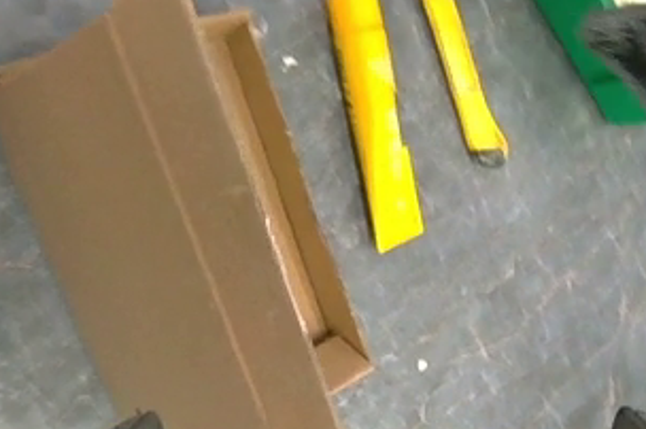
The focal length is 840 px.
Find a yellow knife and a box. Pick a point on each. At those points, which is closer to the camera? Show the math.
Yellow knife: at (485, 141), depth ≈ 55.7 cm
Box: at (145, 139), depth ≈ 26.9 cm
Compare the depths: 26.9 < 55.7
Closer to the camera: box
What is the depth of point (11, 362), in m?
0.38
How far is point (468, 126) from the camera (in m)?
0.55
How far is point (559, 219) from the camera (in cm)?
62.5
